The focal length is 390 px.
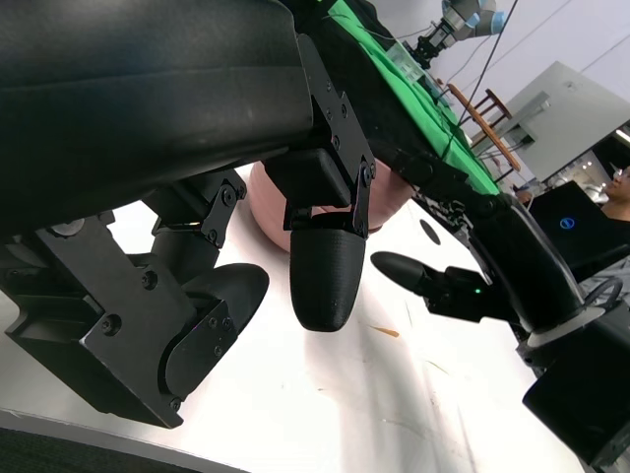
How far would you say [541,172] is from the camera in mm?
1473

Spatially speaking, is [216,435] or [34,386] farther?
[216,435]

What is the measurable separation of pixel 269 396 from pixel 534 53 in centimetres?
247.3

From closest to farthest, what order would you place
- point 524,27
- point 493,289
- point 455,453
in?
1. point 493,289
2. point 455,453
3. point 524,27

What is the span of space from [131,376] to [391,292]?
0.385m

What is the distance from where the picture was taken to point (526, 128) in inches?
62.23

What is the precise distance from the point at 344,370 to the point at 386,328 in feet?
0.329

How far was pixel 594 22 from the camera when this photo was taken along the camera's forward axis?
79.41 inches

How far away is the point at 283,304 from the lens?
295mm

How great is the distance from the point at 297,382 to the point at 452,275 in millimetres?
132

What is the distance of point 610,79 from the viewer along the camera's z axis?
2.181m

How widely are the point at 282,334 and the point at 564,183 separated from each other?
5.534 ft

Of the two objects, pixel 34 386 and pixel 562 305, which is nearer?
pixel 34 386

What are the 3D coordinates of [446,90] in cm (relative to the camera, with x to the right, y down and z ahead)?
(46.3, -53.9, 142.8)

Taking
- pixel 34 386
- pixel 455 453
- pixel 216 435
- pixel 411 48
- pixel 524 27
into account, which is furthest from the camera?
pixel 524 27

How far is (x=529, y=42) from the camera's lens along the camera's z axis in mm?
2074

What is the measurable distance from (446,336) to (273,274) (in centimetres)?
27.6

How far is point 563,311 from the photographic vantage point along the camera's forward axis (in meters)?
0.237

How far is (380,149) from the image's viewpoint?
300 millimetres

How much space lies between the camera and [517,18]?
6.574ft

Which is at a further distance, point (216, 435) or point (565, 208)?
point (565, 208)

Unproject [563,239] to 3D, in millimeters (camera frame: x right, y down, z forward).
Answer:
(911, 13, 1451)

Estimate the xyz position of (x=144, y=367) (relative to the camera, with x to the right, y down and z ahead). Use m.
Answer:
(-0.039, 0.029, 0.085)
